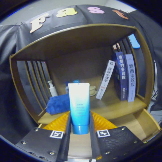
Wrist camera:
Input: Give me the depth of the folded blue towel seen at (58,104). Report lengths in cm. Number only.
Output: 35.2
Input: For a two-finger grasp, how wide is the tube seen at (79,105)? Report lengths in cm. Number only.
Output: 3.2
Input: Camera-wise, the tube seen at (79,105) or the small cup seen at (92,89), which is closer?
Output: tube
